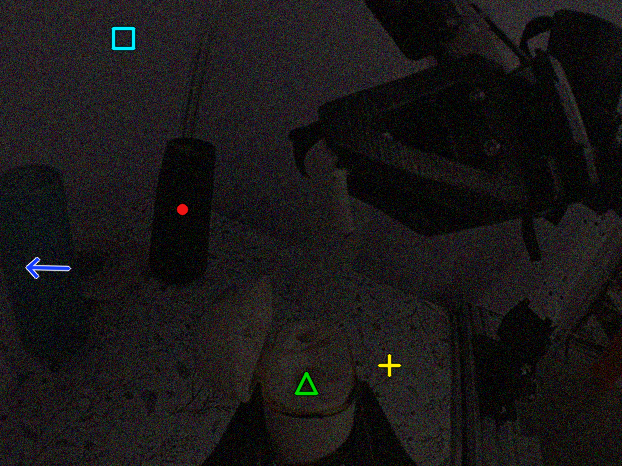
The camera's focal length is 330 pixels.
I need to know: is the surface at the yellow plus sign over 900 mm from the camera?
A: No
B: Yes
A: No
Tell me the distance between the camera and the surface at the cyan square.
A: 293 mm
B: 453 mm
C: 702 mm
B: 453 mm
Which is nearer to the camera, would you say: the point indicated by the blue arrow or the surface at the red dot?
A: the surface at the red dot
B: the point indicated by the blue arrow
B: the point indicated by the blue arrow
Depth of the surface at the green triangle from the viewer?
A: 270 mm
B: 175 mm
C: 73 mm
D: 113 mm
C: 73 mm
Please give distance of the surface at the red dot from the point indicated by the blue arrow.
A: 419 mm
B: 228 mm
B: 228 mm
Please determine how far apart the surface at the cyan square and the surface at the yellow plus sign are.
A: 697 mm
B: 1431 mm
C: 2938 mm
A: 697 mm
